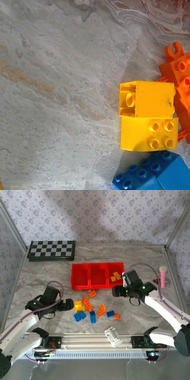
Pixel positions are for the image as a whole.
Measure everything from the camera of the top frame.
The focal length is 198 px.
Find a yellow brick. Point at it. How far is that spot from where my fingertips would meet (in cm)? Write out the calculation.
Where the fingertips would meet: pixel (100, 189), depth ≈ 9.3 cm
Yellow brick: pixel (148, 134), depth ≈ 18.2 cm
Ahead = object depth - fingertip depth = 18.2 - 9.3 = 8.9 cm
Right of the fingertips ≈ 4.6 cm
Down from the fingertips ≈ -1.7 cm
Total distance = √(ahead² + right² + down²) = √(8.9² + 4.6² + (-1.7)²) = 10.2 cm
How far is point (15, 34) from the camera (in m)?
0.16
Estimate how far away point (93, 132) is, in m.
0.18
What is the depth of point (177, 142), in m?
0.20
